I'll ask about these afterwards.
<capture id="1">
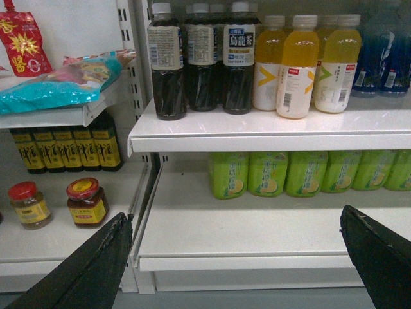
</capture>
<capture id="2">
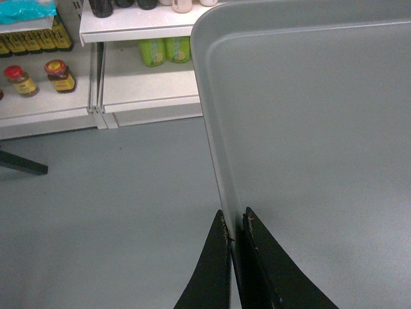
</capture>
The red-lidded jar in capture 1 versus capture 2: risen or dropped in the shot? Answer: dropped
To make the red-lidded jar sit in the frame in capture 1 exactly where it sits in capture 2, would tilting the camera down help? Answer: yes
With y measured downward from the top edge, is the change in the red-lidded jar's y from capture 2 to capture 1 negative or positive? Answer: positive
